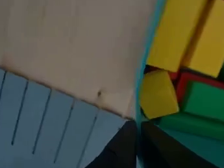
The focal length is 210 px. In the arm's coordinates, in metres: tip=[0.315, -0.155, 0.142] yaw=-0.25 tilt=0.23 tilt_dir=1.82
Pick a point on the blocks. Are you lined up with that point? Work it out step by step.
Blocks: pixel (221, 59)
Spot straight below the gripper: (140, 96)
Offset right in the picture ≈ 0.076 m
Offset up in the picture ≈ 0.038 m
Picture right, in the arm's axes = (cos(yaw), sin(yaw)) = (cos(-0.25), sin(-0.25)) = (0.969, -0.247)
Picture up, in the arm's axes = (-sin(yaw), cos(yaw)) = (0.247, 0.969)
Move = offset right * picture right + offset up * picture up = 0.076 * (0.969, -0.247) + 0.038 * (0.247, 0.969) = (0.083, 0.018) m
Target = tip + move = (0.315, -0.155) + (0.083, 0.018) = (0.398, -0.137) m
Length of the move = sqrt(0.083^2 + 0.018^2) = 0.085 m
Lined up (within 0.02 m)? 0.085 >= 0.02, so no
